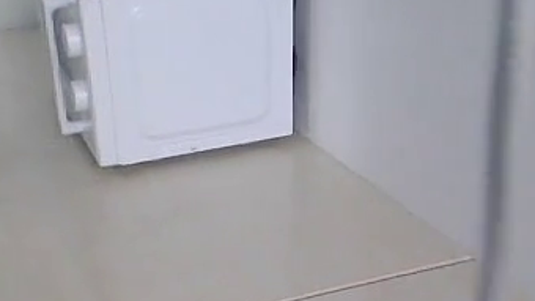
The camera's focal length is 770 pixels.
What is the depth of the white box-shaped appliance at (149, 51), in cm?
111.2
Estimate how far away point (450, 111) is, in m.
0.830
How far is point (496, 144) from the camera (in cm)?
77.1
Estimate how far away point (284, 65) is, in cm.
113.2
